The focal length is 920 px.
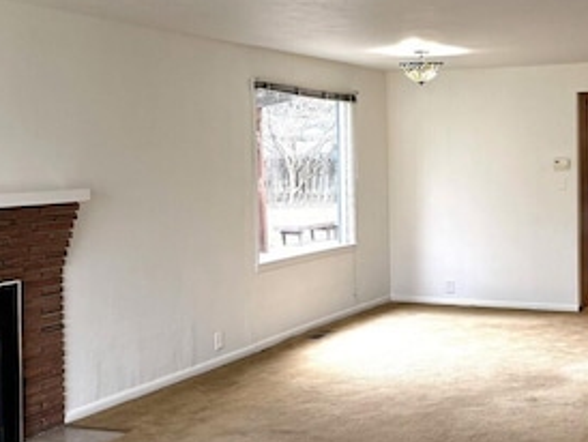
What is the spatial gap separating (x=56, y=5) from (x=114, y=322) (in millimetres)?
1886

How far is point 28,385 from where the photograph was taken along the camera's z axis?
5142 millimetres

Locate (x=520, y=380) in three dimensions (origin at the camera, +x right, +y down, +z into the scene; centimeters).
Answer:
(146, 103, 591)

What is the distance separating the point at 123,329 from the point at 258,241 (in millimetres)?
1602

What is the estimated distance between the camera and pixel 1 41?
16.1ft

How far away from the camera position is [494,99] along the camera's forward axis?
843 cm

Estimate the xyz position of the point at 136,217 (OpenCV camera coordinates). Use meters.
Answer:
(-0.96, -0.03, 5.85)

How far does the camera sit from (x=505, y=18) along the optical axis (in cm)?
538

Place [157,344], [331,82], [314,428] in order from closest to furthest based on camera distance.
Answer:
[314,428], [157,344], [331,82]

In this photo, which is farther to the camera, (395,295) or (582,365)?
(395,295)

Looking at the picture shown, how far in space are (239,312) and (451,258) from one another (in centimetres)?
276

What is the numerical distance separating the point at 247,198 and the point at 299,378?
4.77 ft

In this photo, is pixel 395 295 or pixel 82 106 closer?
pixel 82 106

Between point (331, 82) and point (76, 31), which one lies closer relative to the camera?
point (76, 31)

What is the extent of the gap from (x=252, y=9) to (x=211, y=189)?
1.74 m

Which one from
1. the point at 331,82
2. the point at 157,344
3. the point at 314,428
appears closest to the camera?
the point at 314,428

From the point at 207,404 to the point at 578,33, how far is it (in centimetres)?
340

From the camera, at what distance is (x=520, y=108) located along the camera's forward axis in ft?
27.3

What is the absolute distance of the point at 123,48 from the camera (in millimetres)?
5704

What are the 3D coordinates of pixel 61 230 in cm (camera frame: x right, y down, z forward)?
(-124, 4, 519)

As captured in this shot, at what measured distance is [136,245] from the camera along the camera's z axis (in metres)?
5.85

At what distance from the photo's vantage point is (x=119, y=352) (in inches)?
226

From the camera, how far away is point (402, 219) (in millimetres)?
9033
